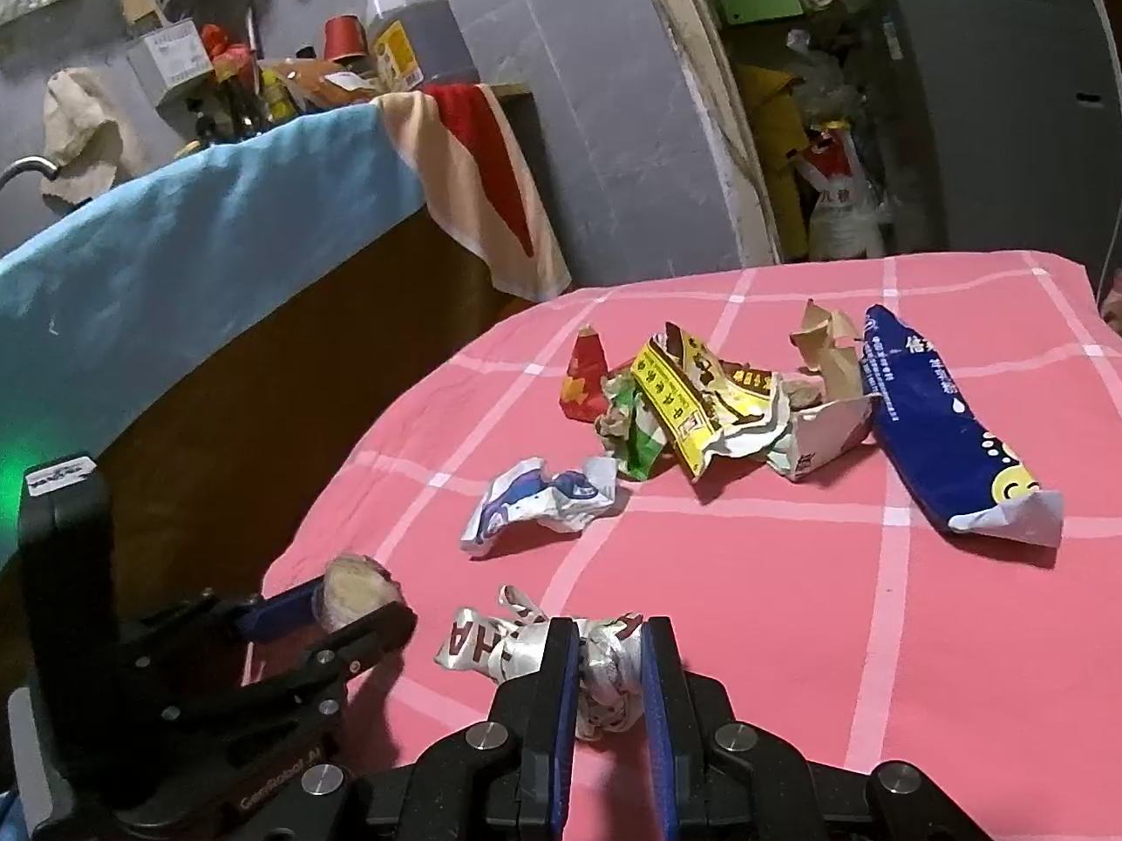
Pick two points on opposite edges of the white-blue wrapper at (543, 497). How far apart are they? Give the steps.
True size ≈ 5.9 cm
Edge pixels: (472, 515), (616, 480)
Size in the image = √((616 − 472)² + (515 − 480)²) = 148 px
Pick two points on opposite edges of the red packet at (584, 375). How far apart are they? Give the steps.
True size ≈ 4.8 cm
Edge pixels: (584, 327), (584, 421)
Size in the image = 421 − 327 = 94 px
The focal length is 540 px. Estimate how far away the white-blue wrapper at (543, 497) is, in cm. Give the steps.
Depth = focal length × true size ÷ size in the image = 540 × 5.9 ÷ 148 = 21.5 cm
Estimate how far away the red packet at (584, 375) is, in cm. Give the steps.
Depth = focal length × true size ÷ size in the image = 540 × 4.8 ÷ 94 = 27.6 cm
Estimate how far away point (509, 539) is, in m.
0.22
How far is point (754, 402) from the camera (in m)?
0.22
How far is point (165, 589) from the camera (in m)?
0.23
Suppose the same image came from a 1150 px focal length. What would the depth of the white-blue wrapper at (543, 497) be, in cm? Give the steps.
Depth = focal length × true size ÷ size in the image = 1150 × 5.9 ÷ 148 = 45.8 cm
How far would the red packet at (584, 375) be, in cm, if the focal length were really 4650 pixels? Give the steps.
Depth = focal length × true size ÷ size in the image = 4650 × 4.8 ÷ 94 = 237.4 cm
